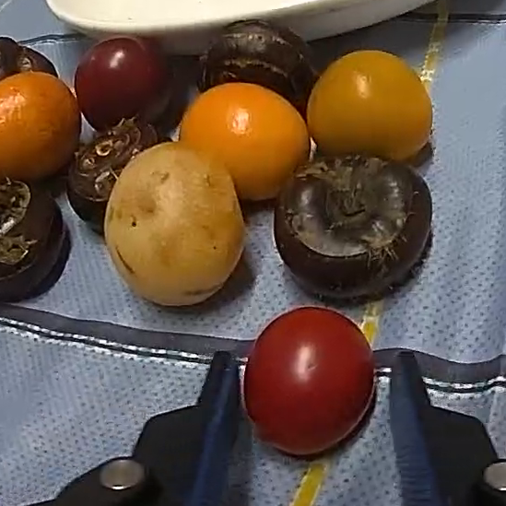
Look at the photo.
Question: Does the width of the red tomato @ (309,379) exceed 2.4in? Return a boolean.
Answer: false

